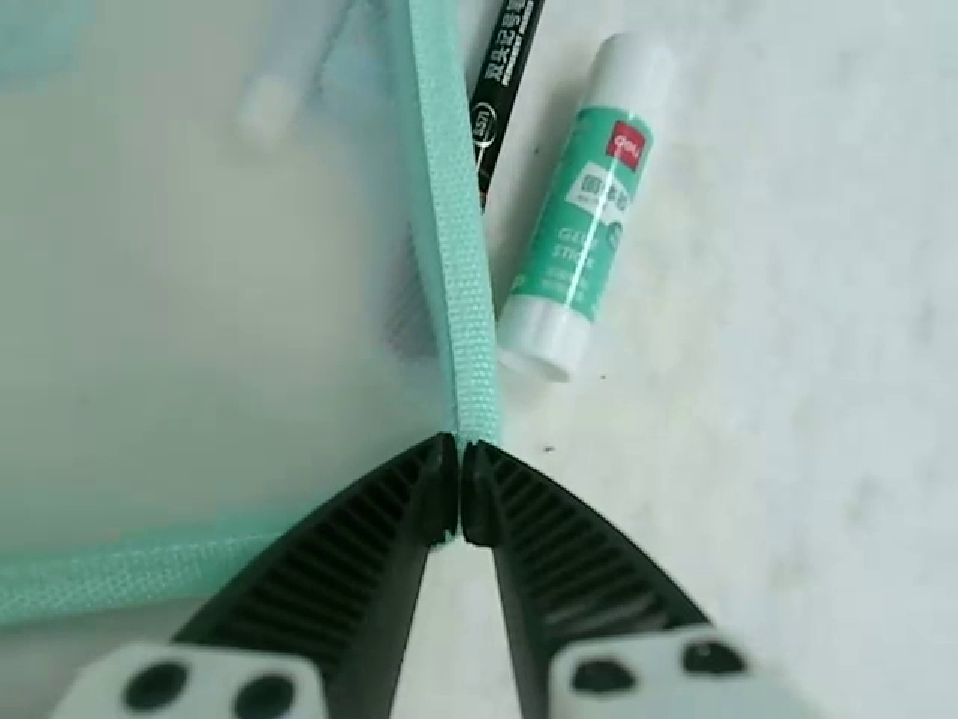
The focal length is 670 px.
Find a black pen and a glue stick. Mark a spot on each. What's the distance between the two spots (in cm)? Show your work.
Black pen: at (505, 89), depth: about 16.6 cm
Glue stick: at (584, 210), depth: about 15.2 cm
Difference in the image plane: about 3.7 cm
Depth difference = 16.6 - 15.2 = 1.4 cm
Total distance = sqrt(difference in the image plane^2 + depth difference^2) = sqrt(3.7^2 + 1.4^2) = 4.0 cm
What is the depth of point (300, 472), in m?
0.146
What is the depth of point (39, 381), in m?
0.142
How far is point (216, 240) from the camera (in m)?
0.153
